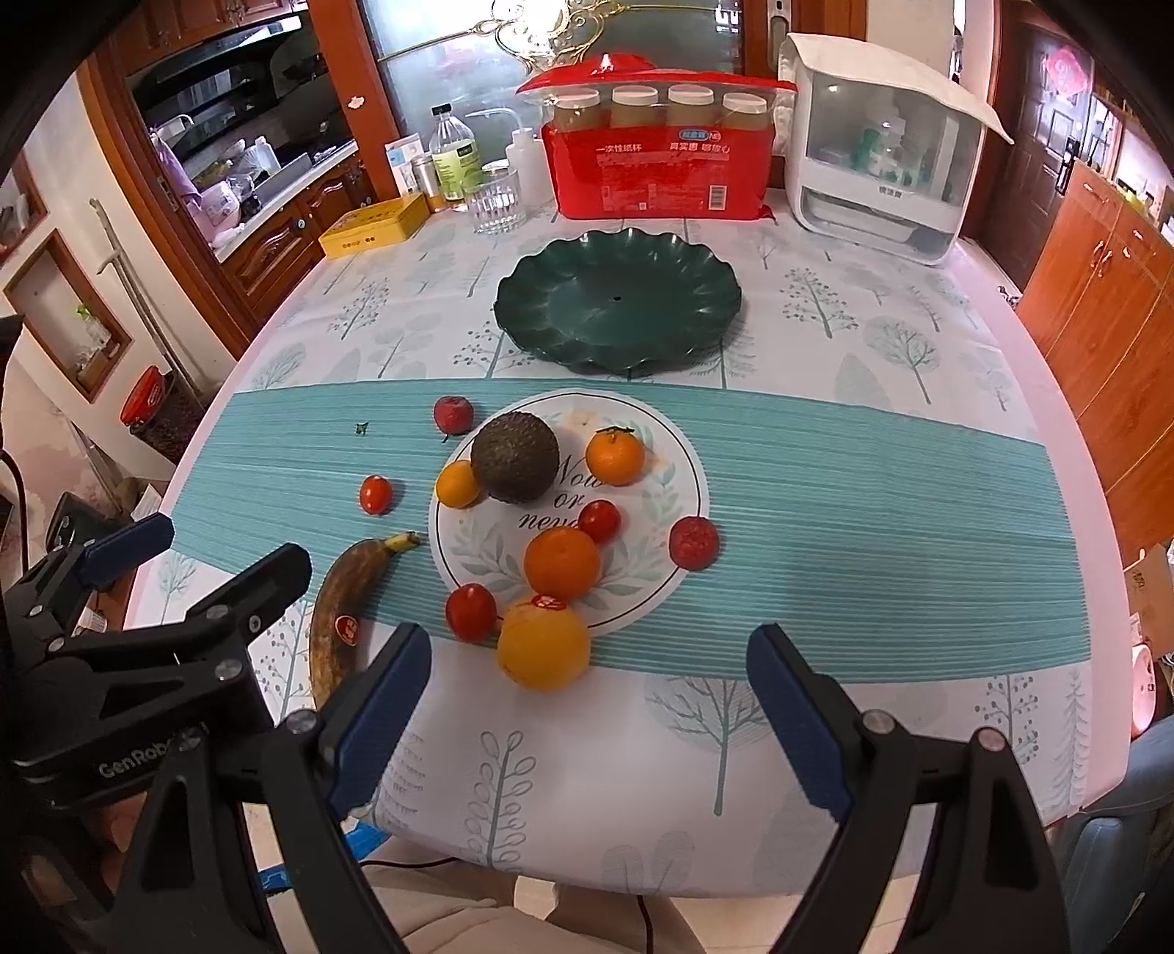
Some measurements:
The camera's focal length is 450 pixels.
With the gripper opened to 2 centimeters, will the small red fruit at 695,541 fit between the fingers? Write 1 for yes and 0 for no.
0
Tell me the distance from the viewpoint to the small red fruit at 695,541. Answer in a sentence.
The camera sees the small red fruit at 695,541 at a depth of 26.8 centimeters.
Across, is the dark bumpy avocado at 515,448 bigger than 10 centimeters? Write 1 for yes and 0 for no.
0
Which one is more distant from the lens: the red tomato at 470,607 or the white appliance at 853,166? Answer in a sentence.
Comparing how far the red tomato at 470,607 and the white appliance at 853,166 are from the camera, the farther is the white appliance.
